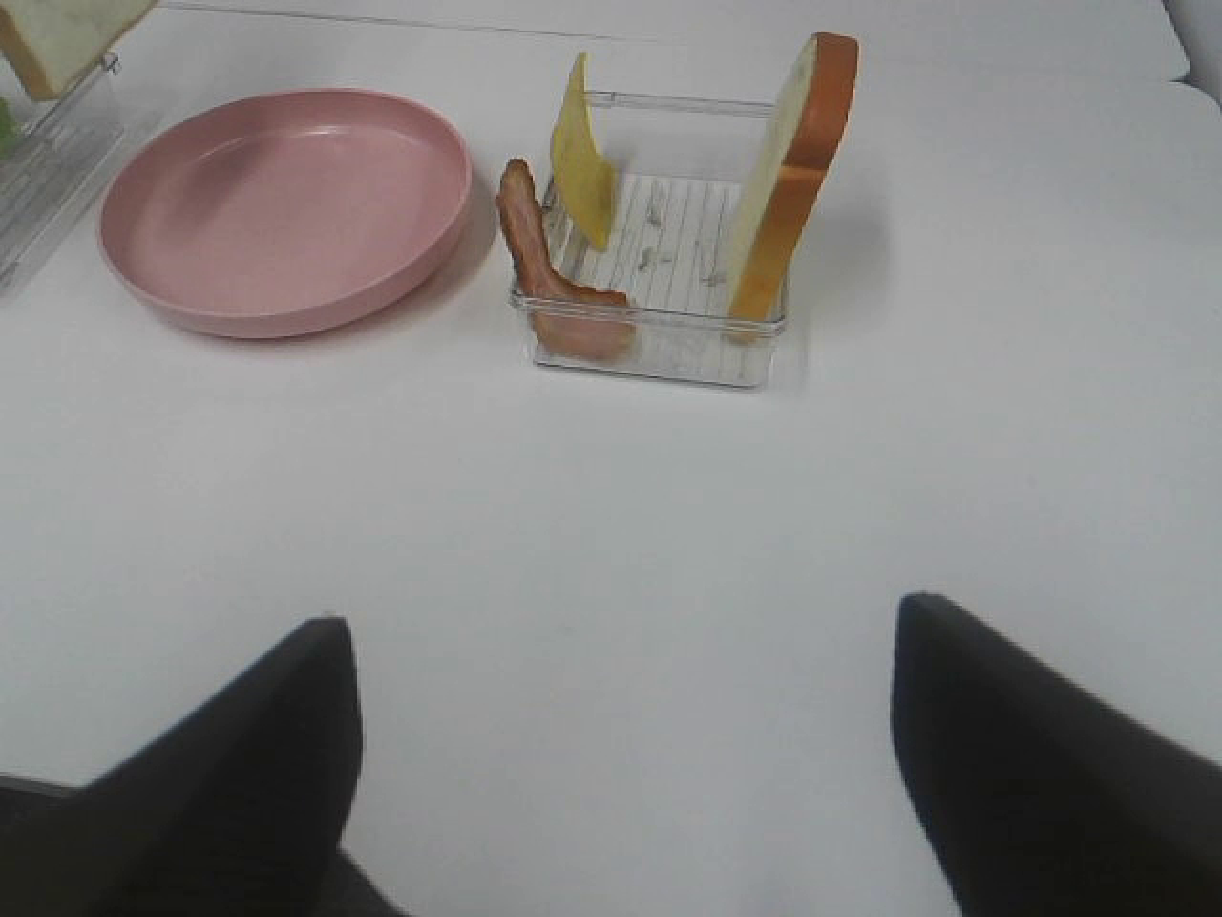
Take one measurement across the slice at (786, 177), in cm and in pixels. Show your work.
Real span ≈ 13.3 cm
Edges: (733, 316), (840, 36)
Apparent span = √((840 − 733)² + (316 − 36)²) = 300 px
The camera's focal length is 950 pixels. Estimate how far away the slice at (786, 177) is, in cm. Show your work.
Depth = focal length × real span ÷ apparent span = 950 × 13.3 ÷ 300 = 42.1 cm
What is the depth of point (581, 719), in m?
0.367
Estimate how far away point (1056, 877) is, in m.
0.083
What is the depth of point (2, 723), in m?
0.370
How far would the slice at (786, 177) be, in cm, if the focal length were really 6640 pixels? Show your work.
Depth = focal length × real span ÷ apparent span = 6640 × 13.3 ÷ 300 = 294.4 cm
